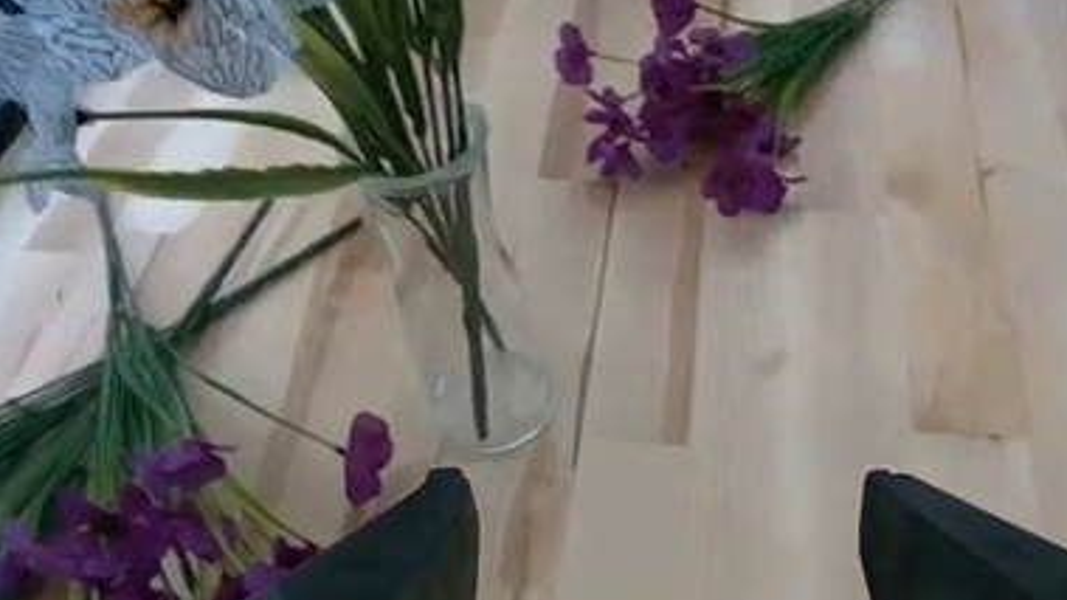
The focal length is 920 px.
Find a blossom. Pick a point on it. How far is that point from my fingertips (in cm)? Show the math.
Where the fingertips would meet: pixel (675, 509), depth ≈ 11.0 cm
Blossom: pixel (367, 438), depth ≈ 35.1 cm
Forward = object depth − fingertip depth = 35.1 − 11.0 = 24.1 cm
Right of the fingertips ≈ -9.6 cm
Down from the fingertips ≈ 1.5 cm
Total distance = √(forward² + right² + down²) = √(24.1² + (-9.6)² + 1.5²) = 26.0 cm
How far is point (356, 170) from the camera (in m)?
0.251
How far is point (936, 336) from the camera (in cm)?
38.6
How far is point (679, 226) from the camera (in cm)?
43.9
